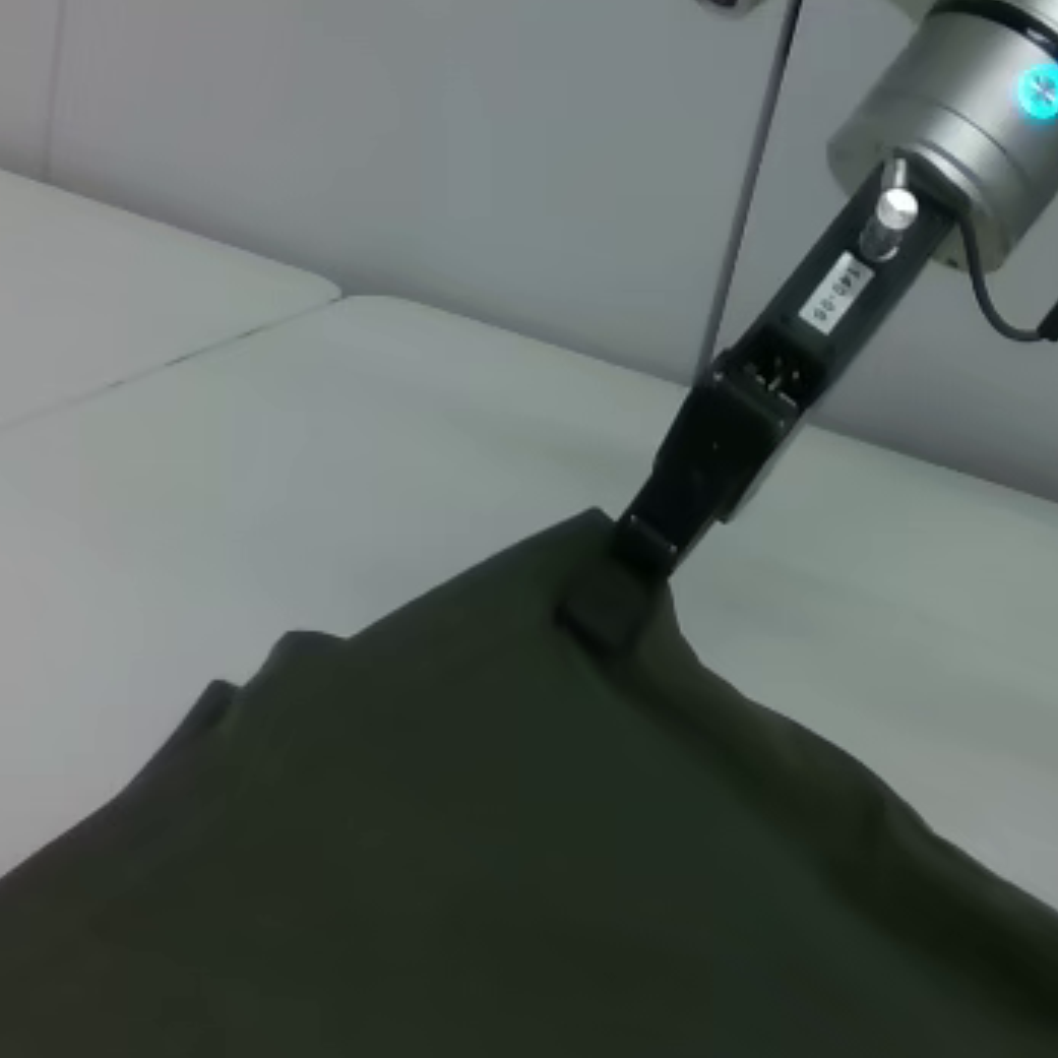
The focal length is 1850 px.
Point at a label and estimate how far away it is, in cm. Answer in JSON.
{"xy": [855, 275], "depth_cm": 49.3}
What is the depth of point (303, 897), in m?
0.441
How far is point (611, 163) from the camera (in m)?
0.868
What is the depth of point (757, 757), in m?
0.525
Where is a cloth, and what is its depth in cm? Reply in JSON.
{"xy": [474, 904], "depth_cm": 45.2}
